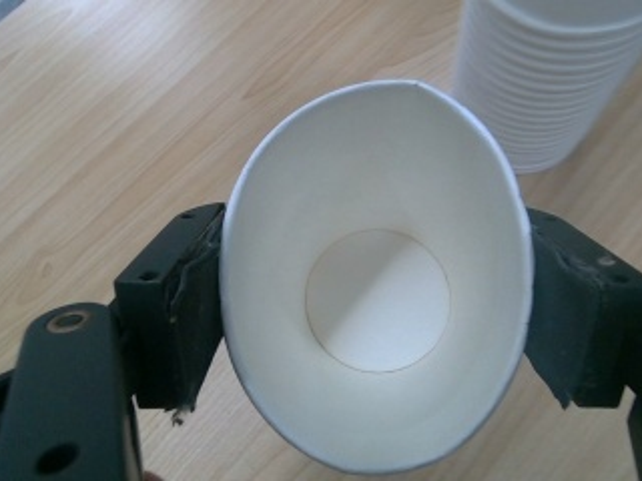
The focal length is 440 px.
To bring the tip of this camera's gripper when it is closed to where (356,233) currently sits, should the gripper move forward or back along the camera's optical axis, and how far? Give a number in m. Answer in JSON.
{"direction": "forward", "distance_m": 0.042}

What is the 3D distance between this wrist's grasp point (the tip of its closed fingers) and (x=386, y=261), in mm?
37

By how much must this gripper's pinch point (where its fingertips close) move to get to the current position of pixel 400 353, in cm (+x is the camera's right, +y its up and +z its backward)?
(1.0, -3.2, -2.0)

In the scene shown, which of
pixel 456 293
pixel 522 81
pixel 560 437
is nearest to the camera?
pixel 456 293

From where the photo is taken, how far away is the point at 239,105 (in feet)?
0.898

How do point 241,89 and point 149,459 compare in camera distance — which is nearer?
point 149,459

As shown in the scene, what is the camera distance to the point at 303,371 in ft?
0.374

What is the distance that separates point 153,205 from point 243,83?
95 mm

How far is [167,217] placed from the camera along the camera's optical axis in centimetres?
25.7

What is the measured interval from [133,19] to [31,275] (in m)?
0.191

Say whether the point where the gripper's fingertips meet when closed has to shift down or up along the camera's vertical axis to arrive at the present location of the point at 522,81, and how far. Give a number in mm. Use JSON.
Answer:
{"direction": "up", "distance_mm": 64}

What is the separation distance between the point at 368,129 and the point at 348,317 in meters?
0.063

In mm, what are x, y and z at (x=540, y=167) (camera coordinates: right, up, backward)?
(114, 38, -220)

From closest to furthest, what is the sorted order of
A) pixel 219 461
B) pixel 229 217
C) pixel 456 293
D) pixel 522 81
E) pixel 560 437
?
1. pixel 229 217
2. pixel 456 293
3. pixel 522 81
4. pixel 560 437
5. pixel 219 461

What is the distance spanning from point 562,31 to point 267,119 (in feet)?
0.555

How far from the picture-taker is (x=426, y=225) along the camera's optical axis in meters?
0.135

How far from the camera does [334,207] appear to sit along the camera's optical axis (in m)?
0.137

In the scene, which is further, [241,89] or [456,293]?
[241,89]

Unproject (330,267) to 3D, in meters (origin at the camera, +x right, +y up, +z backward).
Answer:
(0.003, -0.009, -0.153)

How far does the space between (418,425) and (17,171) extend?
306 millimetres

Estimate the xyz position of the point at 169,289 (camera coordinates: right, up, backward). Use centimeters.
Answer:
(-2.6, -0.8, -7.5)

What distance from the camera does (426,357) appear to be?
0.126 metres

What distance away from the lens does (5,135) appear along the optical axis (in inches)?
11.84

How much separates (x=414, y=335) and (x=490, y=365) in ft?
0.140

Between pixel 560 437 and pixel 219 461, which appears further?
pixel 219 461

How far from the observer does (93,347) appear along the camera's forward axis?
6.6cm

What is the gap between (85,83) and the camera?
0.304 m
